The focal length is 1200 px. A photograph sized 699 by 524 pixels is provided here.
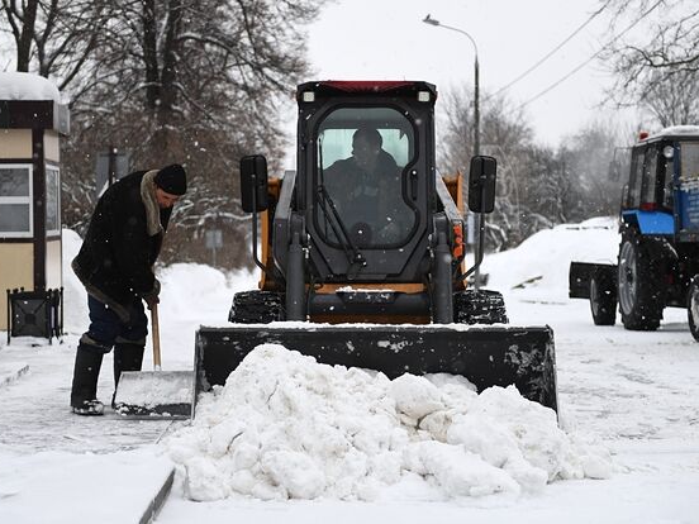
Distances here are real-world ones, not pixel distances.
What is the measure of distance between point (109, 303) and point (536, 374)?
9.78 ft

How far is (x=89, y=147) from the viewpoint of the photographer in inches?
1145

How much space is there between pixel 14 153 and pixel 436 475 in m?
10.5

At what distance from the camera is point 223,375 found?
694 centimetres

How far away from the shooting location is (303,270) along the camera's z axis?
27.1ft

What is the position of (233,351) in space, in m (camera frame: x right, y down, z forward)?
(-0.67, 0.52, 6.94)

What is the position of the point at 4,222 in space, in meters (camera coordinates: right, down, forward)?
(-4.30, -0.50, 14.96)

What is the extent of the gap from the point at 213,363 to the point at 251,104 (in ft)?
77.5

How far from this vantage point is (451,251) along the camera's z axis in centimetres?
845

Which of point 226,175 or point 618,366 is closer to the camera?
point 618,366

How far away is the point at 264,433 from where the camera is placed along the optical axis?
5.85m

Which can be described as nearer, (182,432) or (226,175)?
(182,432)

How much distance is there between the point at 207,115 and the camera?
29.3 meters

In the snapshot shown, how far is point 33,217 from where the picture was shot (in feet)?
48.8

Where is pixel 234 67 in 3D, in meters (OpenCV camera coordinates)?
(-2.85, -4.83, 29.82)

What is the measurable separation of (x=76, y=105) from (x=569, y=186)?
42.3 m

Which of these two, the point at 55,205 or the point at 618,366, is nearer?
the point at 618,366

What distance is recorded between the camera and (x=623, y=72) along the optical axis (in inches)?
910

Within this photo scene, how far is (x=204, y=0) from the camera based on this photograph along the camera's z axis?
96.4 feet

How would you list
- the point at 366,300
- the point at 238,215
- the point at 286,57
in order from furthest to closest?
the point at 238,215
the point at 286,57
the point at 366,300

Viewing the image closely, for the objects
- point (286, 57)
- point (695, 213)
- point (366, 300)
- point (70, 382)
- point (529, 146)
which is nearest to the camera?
point (366, 300)

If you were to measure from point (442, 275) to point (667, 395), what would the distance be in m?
2.47

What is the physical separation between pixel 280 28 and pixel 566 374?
66.7 feet
